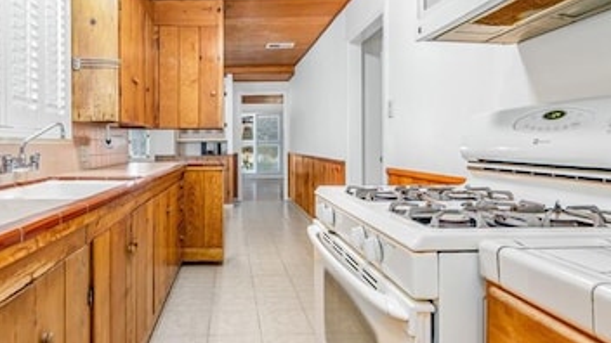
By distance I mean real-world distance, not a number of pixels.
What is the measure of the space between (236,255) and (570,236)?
3.33 m

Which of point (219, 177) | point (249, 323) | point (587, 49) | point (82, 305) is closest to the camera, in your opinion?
point (82, 305)

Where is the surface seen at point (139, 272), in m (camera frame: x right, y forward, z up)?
(-0.80, 1.90, -0.48)

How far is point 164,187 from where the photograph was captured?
8.67 ft

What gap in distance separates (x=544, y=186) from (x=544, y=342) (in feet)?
2.66

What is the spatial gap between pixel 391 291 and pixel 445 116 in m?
1.62

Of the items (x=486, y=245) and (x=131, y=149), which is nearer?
(x=486, y=245)

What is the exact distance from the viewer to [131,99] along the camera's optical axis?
115 inches

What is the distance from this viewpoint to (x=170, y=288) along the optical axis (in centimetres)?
293

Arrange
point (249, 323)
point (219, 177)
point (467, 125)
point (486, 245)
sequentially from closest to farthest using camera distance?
point (486, 245)
point (467, 125)
point (249, 323)
point (219, 177)

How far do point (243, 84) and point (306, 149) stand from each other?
2.88 m

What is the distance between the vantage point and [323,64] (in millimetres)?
5559

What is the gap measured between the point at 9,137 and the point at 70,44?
962 mm

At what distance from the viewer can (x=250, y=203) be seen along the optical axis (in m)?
7.31

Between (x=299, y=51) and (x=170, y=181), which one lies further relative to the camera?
(x=299, y=51)

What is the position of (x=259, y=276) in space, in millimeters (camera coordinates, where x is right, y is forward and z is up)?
(-402, 3356, -837)

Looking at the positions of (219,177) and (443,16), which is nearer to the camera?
(443,16)

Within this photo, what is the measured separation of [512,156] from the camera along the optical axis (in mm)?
1517

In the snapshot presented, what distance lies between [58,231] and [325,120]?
474 cm

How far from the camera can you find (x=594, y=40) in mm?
1392

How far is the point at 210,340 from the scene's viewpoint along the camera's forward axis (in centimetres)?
224

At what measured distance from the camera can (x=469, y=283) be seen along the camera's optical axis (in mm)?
863

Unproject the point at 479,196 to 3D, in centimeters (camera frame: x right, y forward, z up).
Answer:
(54, 146, -8)
